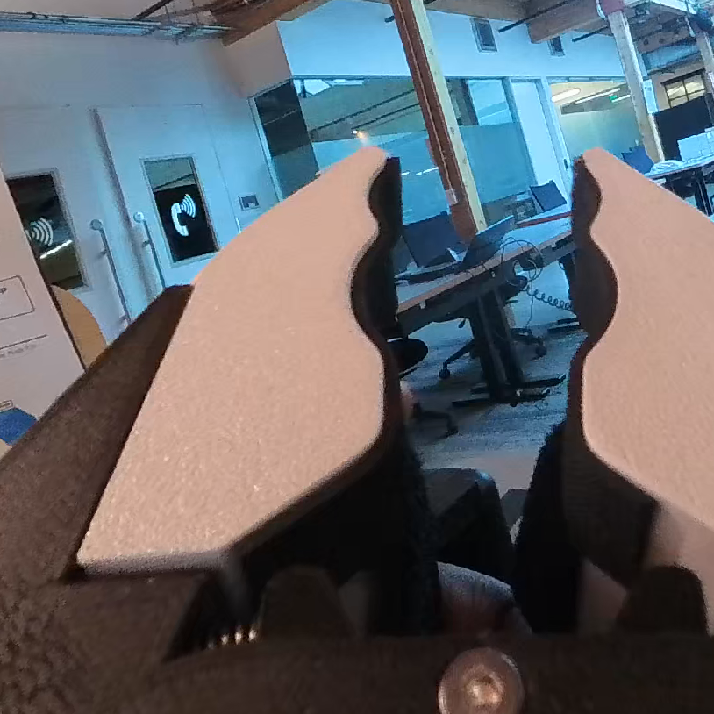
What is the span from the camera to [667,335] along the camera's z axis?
0.264 ft

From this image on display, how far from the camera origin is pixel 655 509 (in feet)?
0.218

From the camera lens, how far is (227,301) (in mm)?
95

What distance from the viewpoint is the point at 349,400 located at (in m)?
0.081

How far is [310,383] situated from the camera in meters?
0.083
